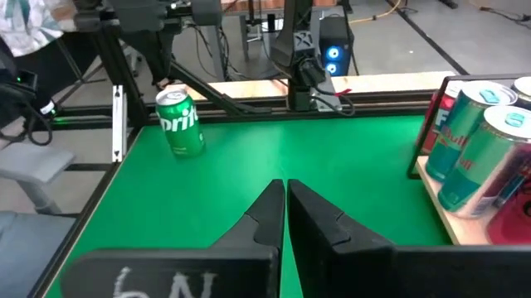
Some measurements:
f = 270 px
Edge to edge, how wide is the green can at [176, 107]? [millimeters] No need to be exact. Write numbers in words.
=> sixty-four millimetres
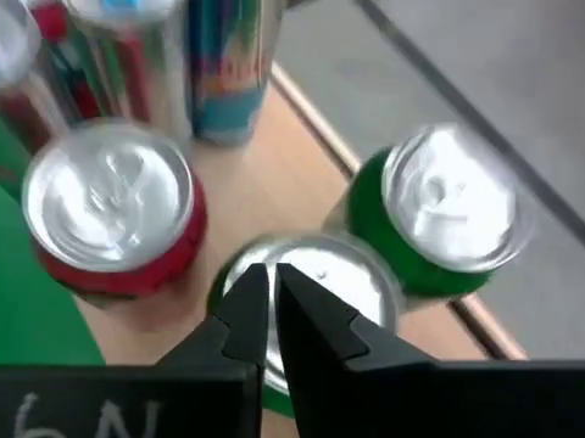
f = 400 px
Edge to edge, how wide is the red can at [113, 195]? [millimeters] No need to be exact. Write numbers in words.
=> fifty-eight millimetres
